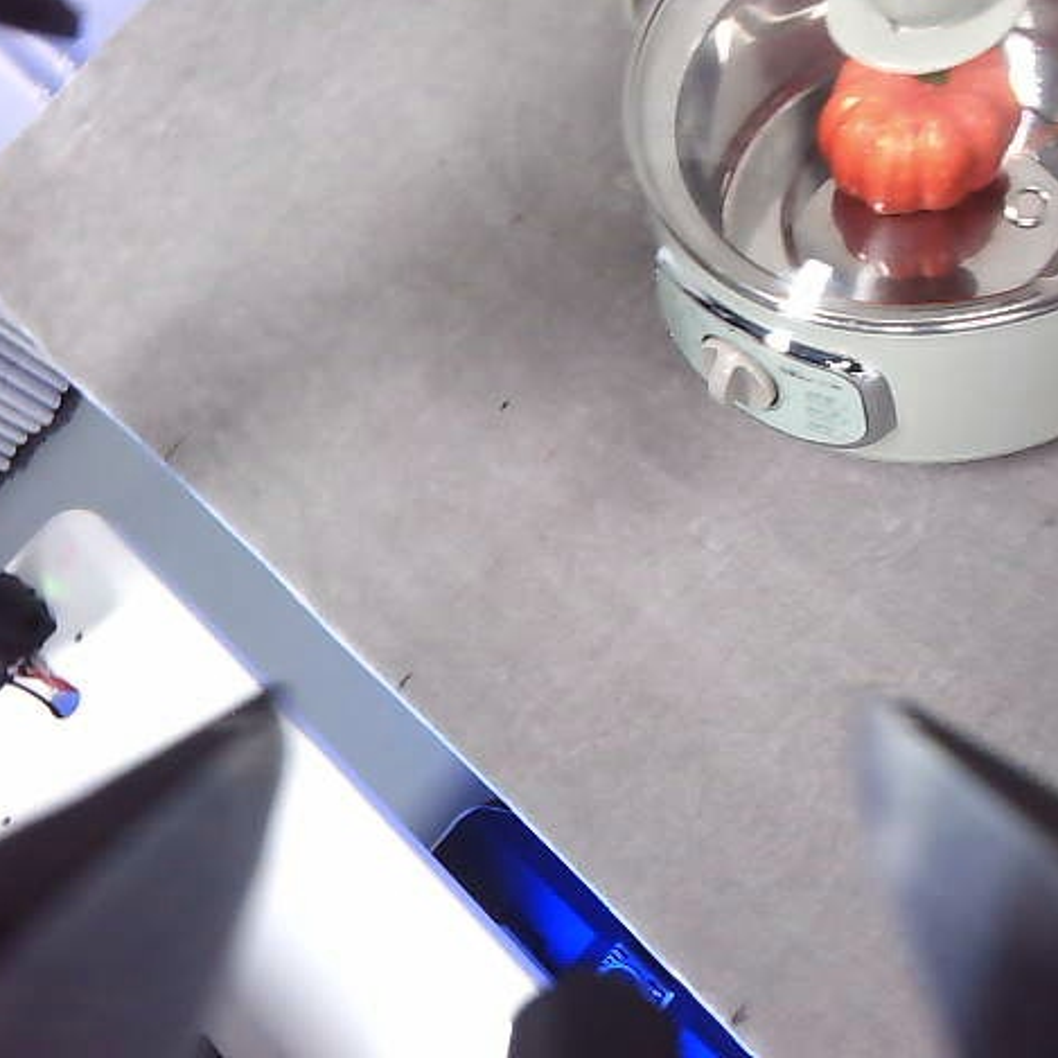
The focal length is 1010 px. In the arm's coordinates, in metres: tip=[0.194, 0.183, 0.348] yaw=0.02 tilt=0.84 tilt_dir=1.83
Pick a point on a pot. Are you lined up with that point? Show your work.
Pot: pixel (917, 346)
Going straight down, the gripper lands at: (768, 903)
Gap right in the image ≈ 0.076 m
Gap up in the image ≈ 0.177 m
Image right, in the arm's axes = (cos(yaw), sin(yaw)) = (cos(0.02), sin(0.02)) = (1.000, 0.020)
Image up, in the arm's axes = (-sin(yaw), cos(yaw)) = (-0.020, 1.000)
Move = gap right * image right + gap up * image up = 0.076 * (1.000, 0.020) + 0.177 * (-0.020, 1.000) = (0.072, 0.179) m
Goal = tip + move = (0.194, 0.183) + (0.072, 0.179) = (0.266, 0.362) m
Distance to move = sqrt(0.072^2 + 0.179^2) = 0.193 m
Lined up (within 0.02 m)? 0.193 >= 0.02, so no
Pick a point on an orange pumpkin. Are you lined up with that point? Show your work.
Orange pumpkin: pixel (917, 134)
Going straight down, the gripper lands at: (768, 903)
Gap right in the image ≈ 0.091 m
Gap up in the image ≈ 0.291 m
Image right, in the arm's axes = (cos(yaw), sin(yaw)) = (cos(0.02), sin(0.02)) = (1.000, 0.020)
Image up, in the arm's axes = (-sin(yaw), cos(yaw)) = (-0.020, 1.000)
Move = gap right * image right + gap up * image up = 0.091 * (1.000, 0.020) + 0.291 * (-0.020, 1.000) = (0.085, 0.293) m
Goal = tip + move = (0.194, 0.183) + (0.085, 0.293) = (0.279, 0.476) m
Distance to move = sqrt(0.085^2 + 0.293^2) = 0.305 m
Lined up (within 0.02 m)? 0.305 >= 0.02, so no
